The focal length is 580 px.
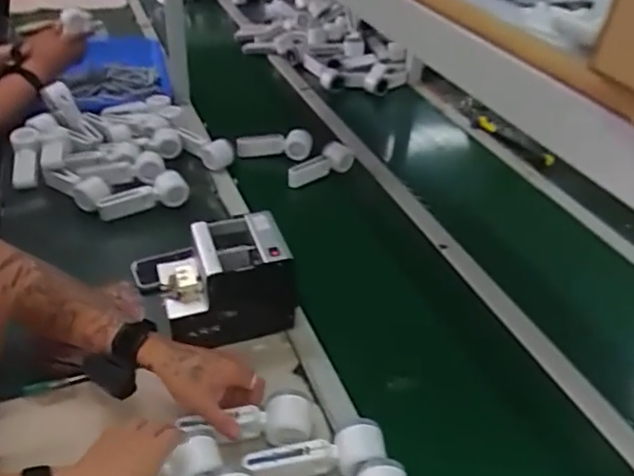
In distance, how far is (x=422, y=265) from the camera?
41.46 inches

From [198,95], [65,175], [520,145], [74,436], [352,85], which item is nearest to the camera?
[74,436]

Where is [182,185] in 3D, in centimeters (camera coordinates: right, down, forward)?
(-24.4, -9.5, 106.1)

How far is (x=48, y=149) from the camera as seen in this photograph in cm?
108.5

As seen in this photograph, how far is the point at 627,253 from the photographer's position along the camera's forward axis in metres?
1.104

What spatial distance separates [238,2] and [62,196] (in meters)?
0.997

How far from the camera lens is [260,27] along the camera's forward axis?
163.4cm

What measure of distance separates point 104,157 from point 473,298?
73.5 centimetres

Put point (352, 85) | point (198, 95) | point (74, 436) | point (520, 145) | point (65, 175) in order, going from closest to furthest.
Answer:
1. point (74, 436)
2. point (65, 175)
3. point (520, 145)
4. point (352, 85)
5. point (198, 95)

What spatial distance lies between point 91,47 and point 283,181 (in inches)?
24.11

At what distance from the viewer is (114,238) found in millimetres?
1060

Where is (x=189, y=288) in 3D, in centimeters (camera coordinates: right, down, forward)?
(-17.7, 7.1, 80.6)

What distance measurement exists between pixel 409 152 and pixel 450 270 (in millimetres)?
627

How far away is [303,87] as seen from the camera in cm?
148.9

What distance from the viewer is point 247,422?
0.717 metres

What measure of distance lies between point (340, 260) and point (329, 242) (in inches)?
1.64

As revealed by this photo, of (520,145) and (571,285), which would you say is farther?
(520,145)

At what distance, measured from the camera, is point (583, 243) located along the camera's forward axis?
1066 millimetres

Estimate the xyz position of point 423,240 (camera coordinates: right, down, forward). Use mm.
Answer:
(195, 5, 1055)

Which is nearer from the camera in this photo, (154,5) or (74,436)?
(74,436)

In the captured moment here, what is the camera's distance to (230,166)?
116.9cm

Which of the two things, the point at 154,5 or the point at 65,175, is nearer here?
the point at 65,175

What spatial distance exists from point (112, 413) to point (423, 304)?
56.0cm
